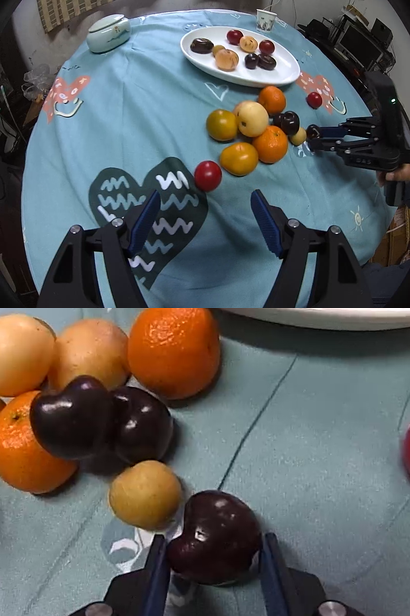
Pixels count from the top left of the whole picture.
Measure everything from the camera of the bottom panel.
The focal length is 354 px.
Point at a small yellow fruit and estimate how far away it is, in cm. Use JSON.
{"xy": [145, 495], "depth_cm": 12.3}
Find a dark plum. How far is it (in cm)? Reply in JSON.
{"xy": [215, 536], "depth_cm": 11.3}
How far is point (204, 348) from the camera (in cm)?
14.0
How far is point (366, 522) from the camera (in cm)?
12.6
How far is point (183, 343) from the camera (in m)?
0.133
